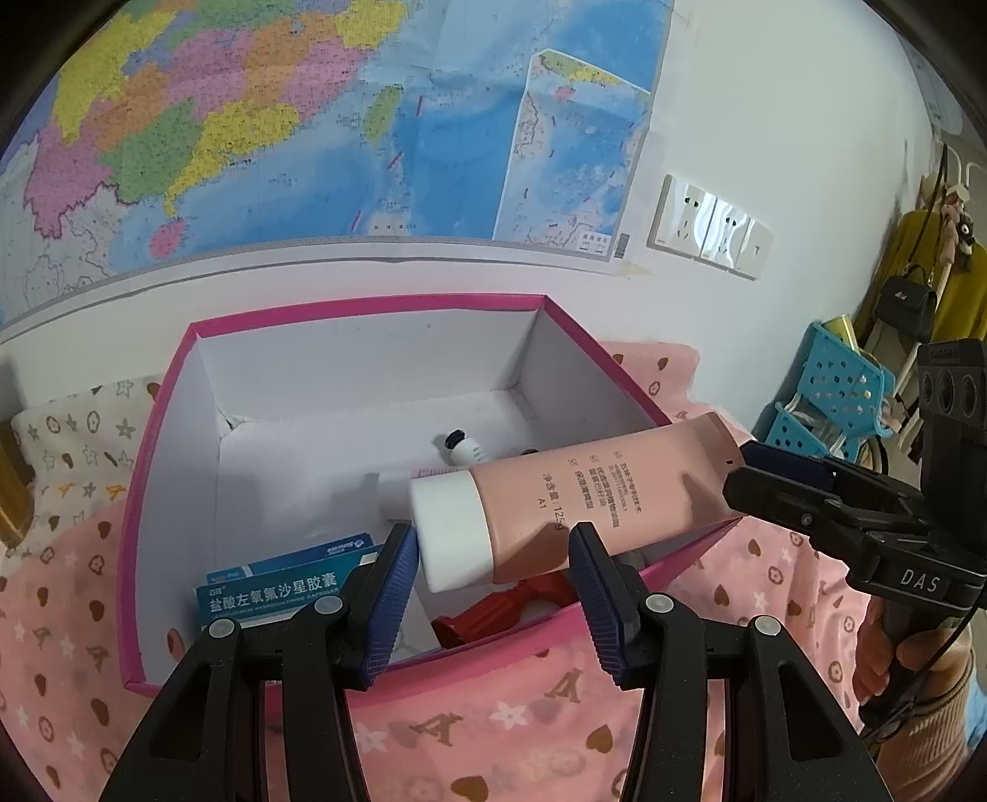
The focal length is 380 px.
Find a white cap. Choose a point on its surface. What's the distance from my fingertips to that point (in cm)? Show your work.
Where the fingertips would meet: at (494, 532), depth ≈ 13.1 cm
White cap: at (447, 508), depth ≈ 12.0 cm
Forward = object depth - fingertip depth = 12.0 - 13.1 = -1.1 cm
Right of the fingertips ≈ -1.5 cm
Down from the fingertips ≈ -1.1 cm
Distance = √(forward² + right² + down²) = √((-1.1)² + (-1.5)² + (-1.1)²) = 2.2 cm
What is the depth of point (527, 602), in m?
0.217
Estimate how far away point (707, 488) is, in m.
0.148
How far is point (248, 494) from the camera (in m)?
0.231
